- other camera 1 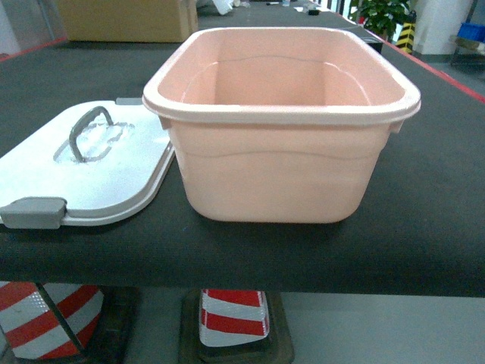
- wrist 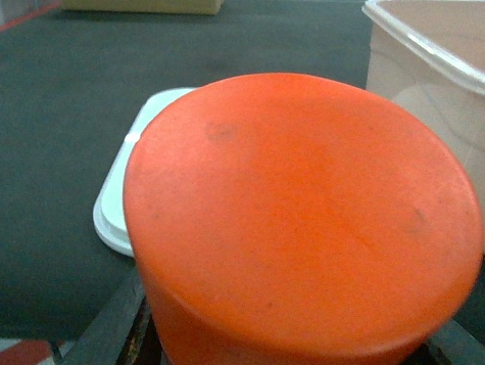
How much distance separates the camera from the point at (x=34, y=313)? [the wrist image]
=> 290 mm
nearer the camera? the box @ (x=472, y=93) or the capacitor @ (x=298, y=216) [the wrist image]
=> The capacitor
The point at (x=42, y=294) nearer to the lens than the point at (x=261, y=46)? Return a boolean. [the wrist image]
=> True
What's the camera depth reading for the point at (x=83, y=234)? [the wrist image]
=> 333 mm
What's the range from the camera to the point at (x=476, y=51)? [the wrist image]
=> 511 mm
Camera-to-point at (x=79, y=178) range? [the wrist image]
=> 400 mm
